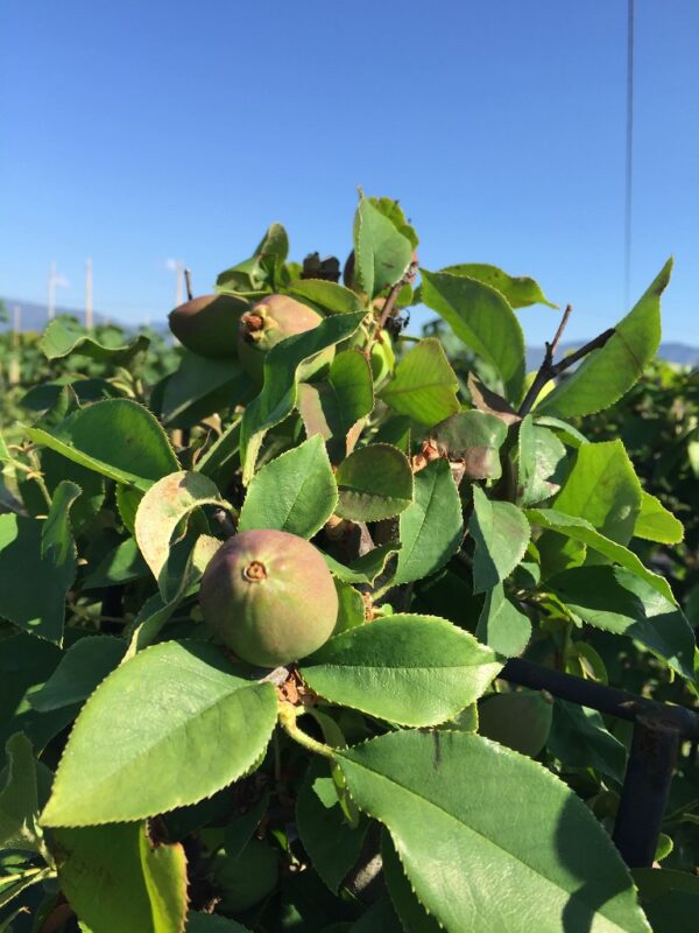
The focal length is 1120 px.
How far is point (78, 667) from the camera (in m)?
0.335
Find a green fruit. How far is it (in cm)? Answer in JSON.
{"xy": [269, 597], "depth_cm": 31.4}
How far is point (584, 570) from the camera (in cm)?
40.1
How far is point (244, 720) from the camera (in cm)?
31.2
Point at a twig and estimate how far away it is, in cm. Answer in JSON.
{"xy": [559, 366], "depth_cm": 43.9}
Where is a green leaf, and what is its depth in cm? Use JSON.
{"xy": [161, 737], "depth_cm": 30.0}
